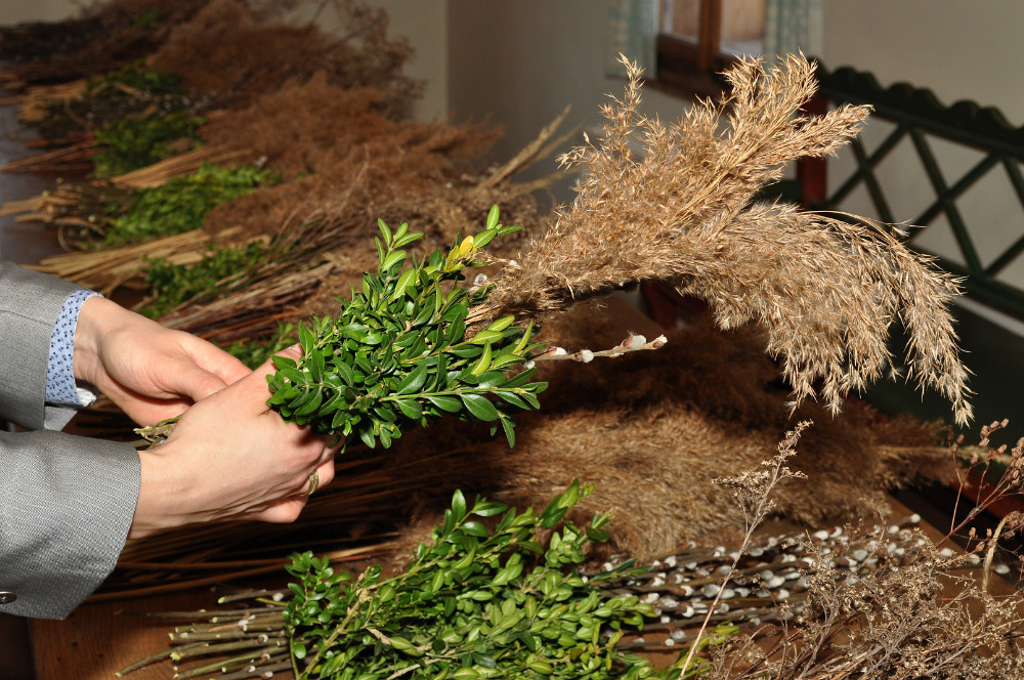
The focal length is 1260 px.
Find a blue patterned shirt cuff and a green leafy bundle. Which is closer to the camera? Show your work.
Blue patterned shirt cuff: at (67, 356), depth ≈ 88.6 cm
Green leafy bundle: at (408, 351), depth ≈ 71.0 cm
Depths: 71.0 < 88.6
Answer: green leafy bundle
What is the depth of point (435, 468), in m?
0.912
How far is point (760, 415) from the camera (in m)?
0.929
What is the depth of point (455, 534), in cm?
77.7
